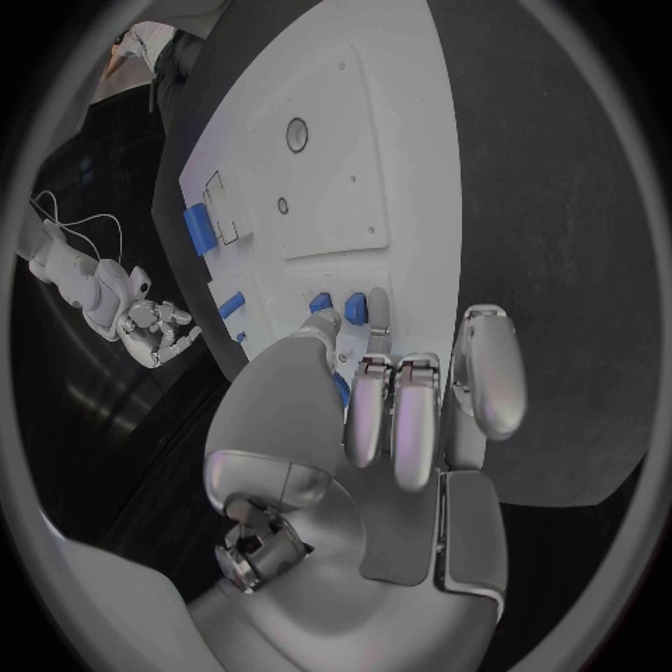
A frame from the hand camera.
Q1. distance camera point (182, 443)
Answer in a sentence.
A1. Its depth is about 31 in.

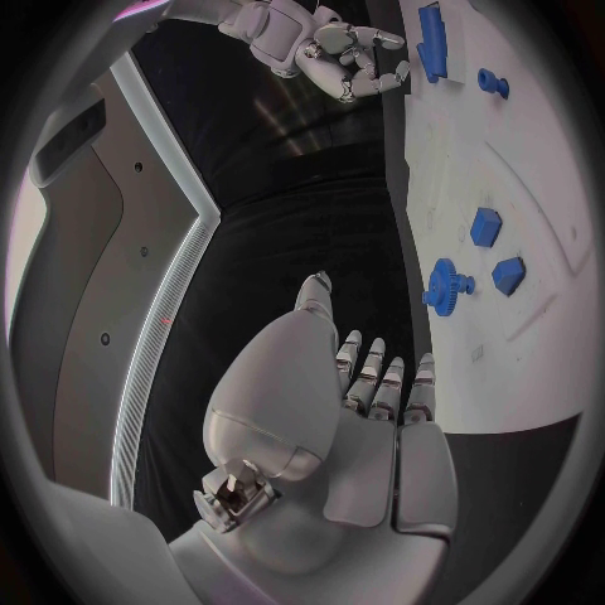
Q2. distance camera point (327, 132)
Answer in a sentence.
A2. Its depth is about 36 in.

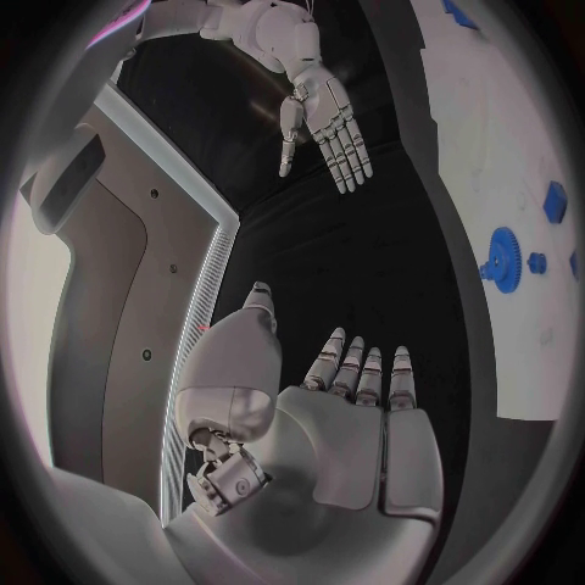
Q3. distance camera point (156, 300)
Answer in a sentence.
A3. Its depth is about 41 in.

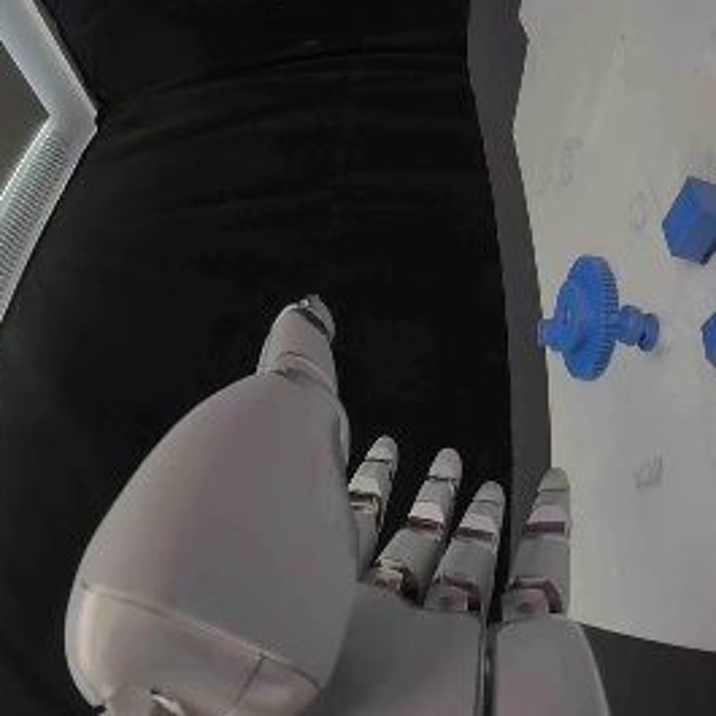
Q4. distance camera point (39, 552)
Answer in a sentence.
A4. Its depth is about 23 in.

